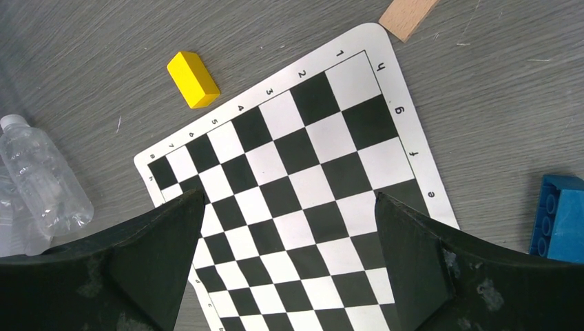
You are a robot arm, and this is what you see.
Moving the yellow block at 187,70 horizontally to reach the chessboard at 290,156: right or left?
[1] right [2] left
1

Using the yellow block at 187,70 as the origin, is the chessboard at 290,156 up or down along the image's vertical axis?
[1] up [2] down
2

If the camera-carrying gripper advances 8.9 cm, do the fingertips stop short of the point even with the yellow block at 187,70?
[1] No [2] Yes
2

